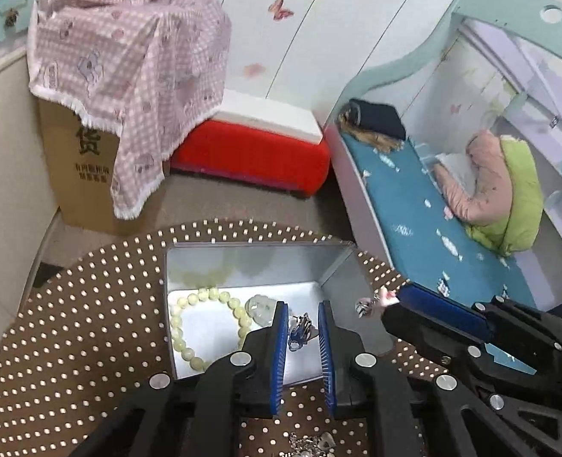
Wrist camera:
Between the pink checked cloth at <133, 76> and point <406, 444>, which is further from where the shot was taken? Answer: pink checked cloth at <133, 76>
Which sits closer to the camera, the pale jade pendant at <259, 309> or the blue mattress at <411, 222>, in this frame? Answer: pale jade pendant
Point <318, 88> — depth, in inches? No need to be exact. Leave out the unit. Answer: 51
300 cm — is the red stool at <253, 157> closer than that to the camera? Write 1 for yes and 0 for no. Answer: 1
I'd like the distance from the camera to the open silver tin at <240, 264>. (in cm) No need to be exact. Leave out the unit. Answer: 19
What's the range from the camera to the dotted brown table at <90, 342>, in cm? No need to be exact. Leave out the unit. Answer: 15
